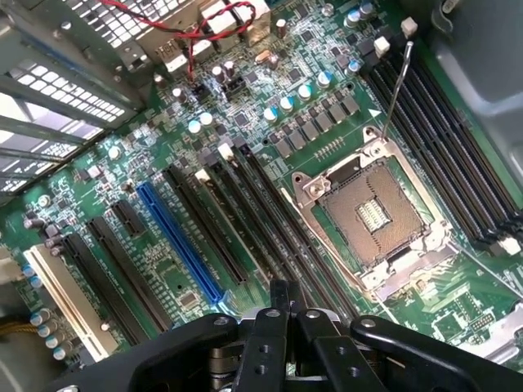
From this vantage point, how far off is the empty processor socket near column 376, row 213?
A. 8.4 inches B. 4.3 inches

A

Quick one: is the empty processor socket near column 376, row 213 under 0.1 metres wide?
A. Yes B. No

A

